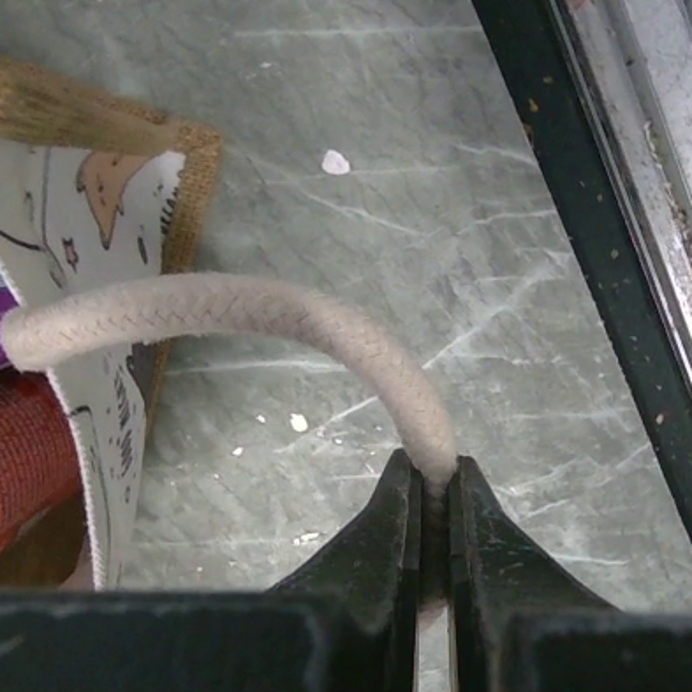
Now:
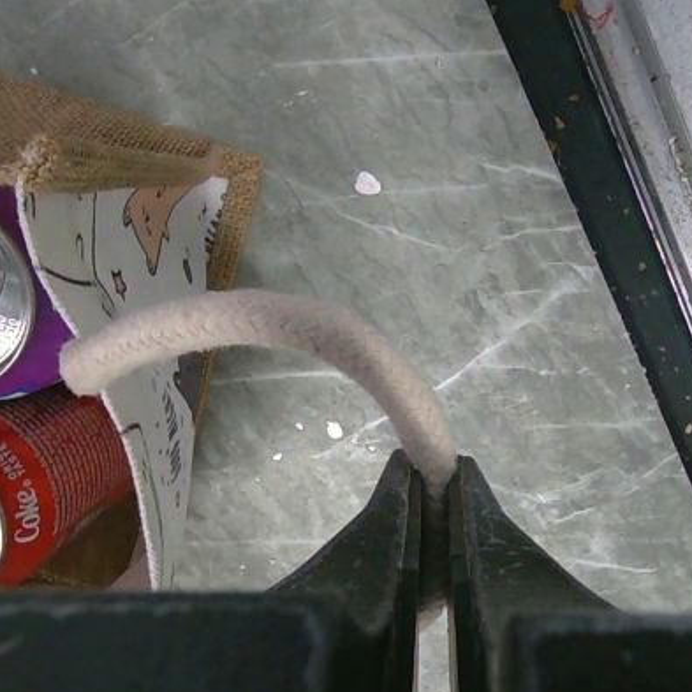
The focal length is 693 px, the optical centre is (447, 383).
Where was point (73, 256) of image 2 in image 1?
[21, 215]
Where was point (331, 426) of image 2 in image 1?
[296, 419]
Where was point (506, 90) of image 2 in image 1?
[480, 69]
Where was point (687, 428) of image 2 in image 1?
[658, 418]
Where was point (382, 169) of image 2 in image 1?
[351, 148]
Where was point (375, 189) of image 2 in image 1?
[344, 168]
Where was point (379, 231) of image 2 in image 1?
[347, 213]
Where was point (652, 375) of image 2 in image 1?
[624, 365]
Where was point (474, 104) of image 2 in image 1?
[448, 82]
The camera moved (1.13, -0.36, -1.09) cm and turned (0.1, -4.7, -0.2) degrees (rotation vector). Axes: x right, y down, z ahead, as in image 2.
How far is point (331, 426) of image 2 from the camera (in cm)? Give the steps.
In image 1: (296, 419)
Lens distortion: small
With the camera's turn undone = (296, 419) rotated by (-0.1, 4.7, 0.2) degrees = (354, 419)
Disparity in x = 354 - 331 = 23 px
Pixels from centre = 354 - 447 = -93 px
Depth = (focal length * move right - pixels from centre * move ahead) / disparity = (693 * 1.13 - (-93) * (-1.09)) / 23 = (783.09 - 101.37) / 23 = 681.72 / 23 = 29.6 cm
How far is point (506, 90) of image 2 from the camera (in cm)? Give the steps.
In image 1: (480, 69)
Lens distortion: small
With the camera's turn undone = (480, 69) rotated by (-0.1, 4.7, 0.2) degrees = (538, 68)
Disparity in x = 538 - 506 = 32 px
Pixels from centre = 538 - 447 = 91 px
Depth = (focal length * move right - pixels from centre * move ahead) / disparity = (693 * 1.13 - 91 * (-1.09)) / 32 = (783.09 - (-99.19)) / 32 = 882.28 / 32 = 27.6 cm
